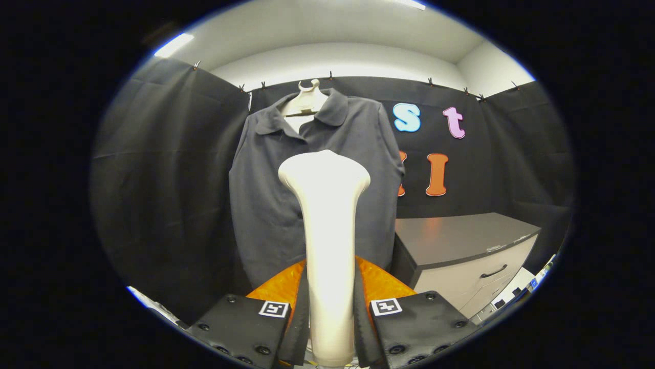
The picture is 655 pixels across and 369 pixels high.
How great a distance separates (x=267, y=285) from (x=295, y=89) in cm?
147.6

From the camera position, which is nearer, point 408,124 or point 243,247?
point 243,247

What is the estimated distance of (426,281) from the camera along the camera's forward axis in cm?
25.4

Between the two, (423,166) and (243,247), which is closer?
(243,247)

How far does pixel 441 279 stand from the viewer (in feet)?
0.827

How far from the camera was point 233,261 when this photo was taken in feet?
2.849

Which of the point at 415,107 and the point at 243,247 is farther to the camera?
the point at 415,107

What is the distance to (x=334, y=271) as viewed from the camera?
10.3 cm

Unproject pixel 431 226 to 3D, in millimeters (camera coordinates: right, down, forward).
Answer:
(311, 128, 450)

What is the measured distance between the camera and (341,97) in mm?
384

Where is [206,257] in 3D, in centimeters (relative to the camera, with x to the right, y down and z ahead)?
(-69.1, 42.0, 66.4)

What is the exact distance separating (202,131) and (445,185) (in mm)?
1640

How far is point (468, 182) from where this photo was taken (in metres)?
0.976

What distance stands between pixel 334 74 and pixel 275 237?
1470 mm

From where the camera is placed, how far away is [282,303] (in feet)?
0.215

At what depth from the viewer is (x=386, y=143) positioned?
37.3 centimetres

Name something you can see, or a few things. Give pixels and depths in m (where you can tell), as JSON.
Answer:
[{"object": "shirt", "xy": [266, 205], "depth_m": 0.403}, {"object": "garment steamer", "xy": [327, 230], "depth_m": 0.120}, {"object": "dark handle", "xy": [494, 271]}, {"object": "pale hanger", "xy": [307, 100]}, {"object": "desk", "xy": [460, 241], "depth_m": 0.323}]

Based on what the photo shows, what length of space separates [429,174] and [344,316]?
1186 millimetres
